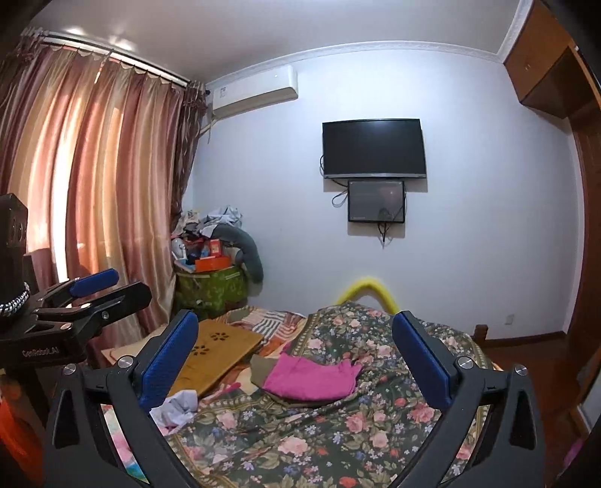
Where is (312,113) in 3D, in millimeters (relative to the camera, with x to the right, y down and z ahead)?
(148, -1074, 1610)

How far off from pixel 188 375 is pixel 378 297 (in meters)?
1.352

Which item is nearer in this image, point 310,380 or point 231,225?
point 310,380

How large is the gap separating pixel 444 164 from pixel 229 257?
5.720 ft

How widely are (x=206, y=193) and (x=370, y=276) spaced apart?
1.641 metres

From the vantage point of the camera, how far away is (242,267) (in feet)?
6.077

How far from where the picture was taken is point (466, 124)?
46.04 inches

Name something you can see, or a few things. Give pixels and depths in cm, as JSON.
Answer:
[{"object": "bamboo lap tray", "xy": [218, 353], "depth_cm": 77.4}]

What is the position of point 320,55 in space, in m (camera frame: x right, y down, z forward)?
(0.232, -1.686, 1.490)

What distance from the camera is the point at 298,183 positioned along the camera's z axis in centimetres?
172.6

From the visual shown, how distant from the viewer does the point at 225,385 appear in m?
0.626

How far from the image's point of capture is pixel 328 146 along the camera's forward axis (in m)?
1.527

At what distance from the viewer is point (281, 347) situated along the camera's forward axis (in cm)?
85.5

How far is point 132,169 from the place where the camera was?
1413 millimetres

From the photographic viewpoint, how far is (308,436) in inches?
13.60

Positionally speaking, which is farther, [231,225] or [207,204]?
[207,204]

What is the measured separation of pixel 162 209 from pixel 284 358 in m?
1.573
